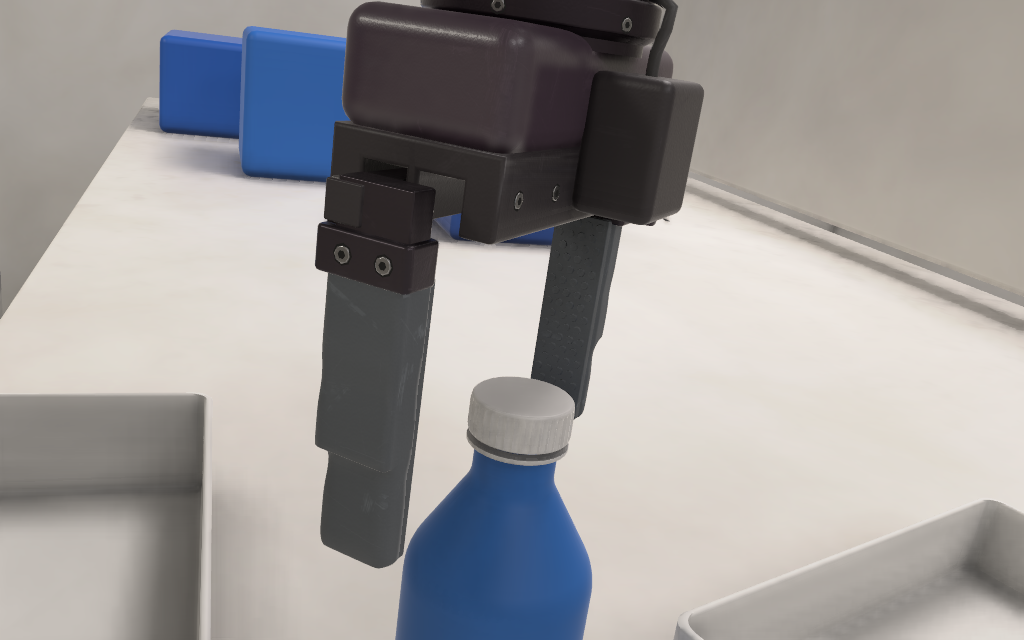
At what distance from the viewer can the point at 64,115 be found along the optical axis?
2.491 m

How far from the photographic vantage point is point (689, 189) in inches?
74.03

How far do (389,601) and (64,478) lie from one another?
189 millimetres

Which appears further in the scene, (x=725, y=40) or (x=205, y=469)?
(x=725, y=40)

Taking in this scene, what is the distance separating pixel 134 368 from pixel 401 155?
1.661 feet

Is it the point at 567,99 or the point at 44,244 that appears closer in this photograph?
the point at 567,99

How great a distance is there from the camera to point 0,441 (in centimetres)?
44.7

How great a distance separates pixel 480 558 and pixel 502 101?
13.9cm

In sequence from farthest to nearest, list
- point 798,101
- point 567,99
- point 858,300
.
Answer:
point 798,101, point 858,300, point 567,99

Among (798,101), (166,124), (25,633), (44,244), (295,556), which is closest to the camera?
(25,633)

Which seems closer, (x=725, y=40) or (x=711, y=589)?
(x=711, y=589)

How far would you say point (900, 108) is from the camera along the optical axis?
127.6 centimetres

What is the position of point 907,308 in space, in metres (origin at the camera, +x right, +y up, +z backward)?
(0.504, 0.015, -1.119)

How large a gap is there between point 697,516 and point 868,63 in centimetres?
104.5

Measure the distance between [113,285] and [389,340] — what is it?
695 mm

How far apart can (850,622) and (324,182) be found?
1139 mm

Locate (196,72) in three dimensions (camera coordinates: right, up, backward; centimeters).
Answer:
(-59.1, 46.3, -164.4)

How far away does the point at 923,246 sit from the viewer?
1229 millimetres

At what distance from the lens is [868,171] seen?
1.335 metres

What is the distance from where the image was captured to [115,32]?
2460 millimetres

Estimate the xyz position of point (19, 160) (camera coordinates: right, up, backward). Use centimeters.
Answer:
(-139.9, 45.3, -249.4)

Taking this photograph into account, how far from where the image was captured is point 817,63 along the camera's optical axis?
57.25 inches

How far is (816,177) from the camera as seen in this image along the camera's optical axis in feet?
4.756
